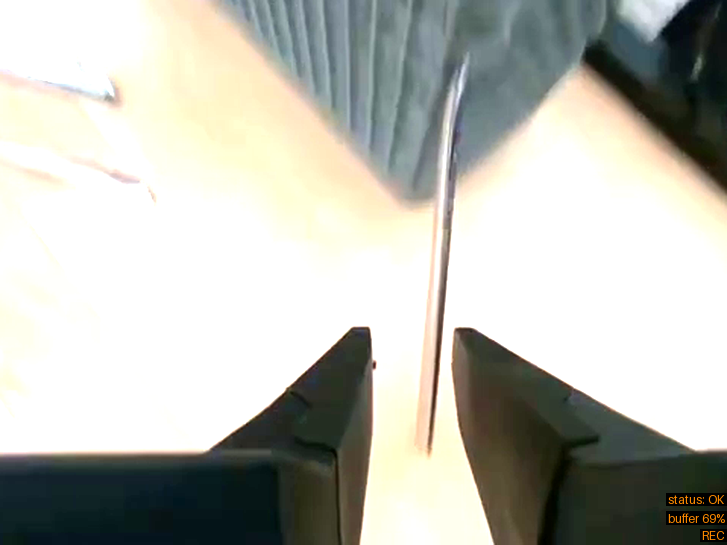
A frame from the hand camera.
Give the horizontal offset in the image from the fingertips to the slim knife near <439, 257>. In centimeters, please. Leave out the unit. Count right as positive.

+2.1

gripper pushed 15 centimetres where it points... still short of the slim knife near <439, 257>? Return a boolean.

False

